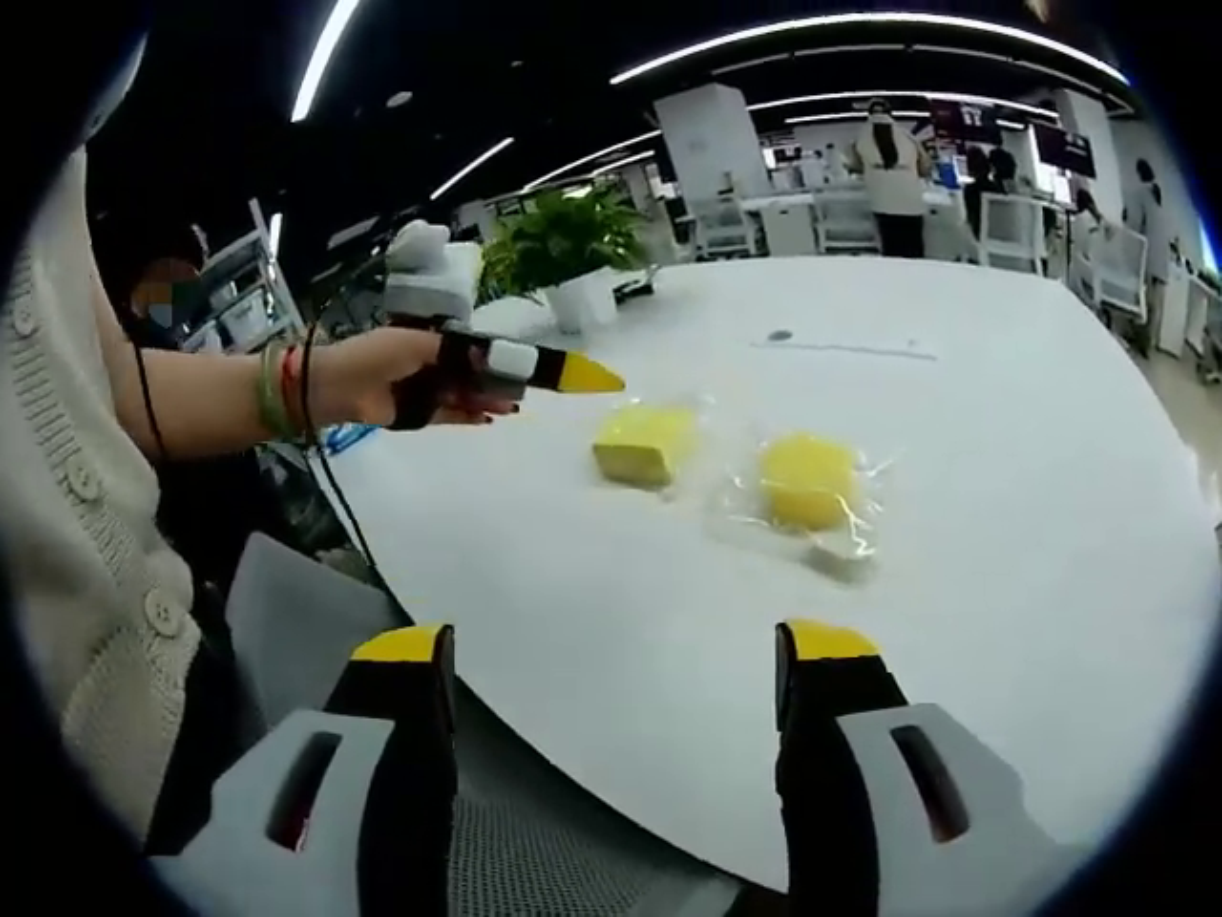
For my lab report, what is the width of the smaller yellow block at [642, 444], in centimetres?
10.0
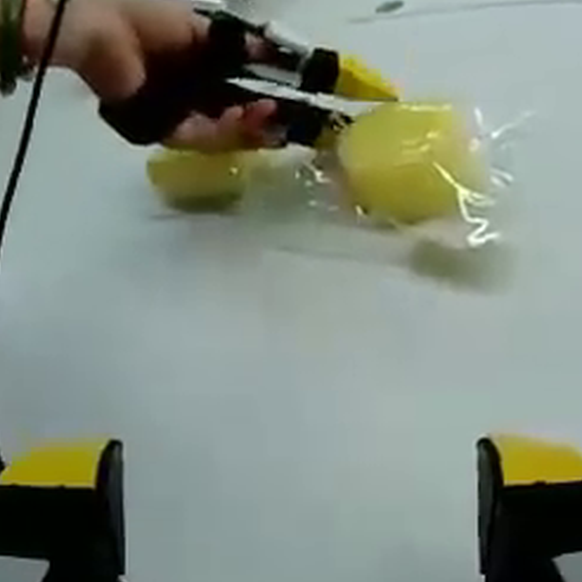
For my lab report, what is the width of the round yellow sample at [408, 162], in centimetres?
7.3
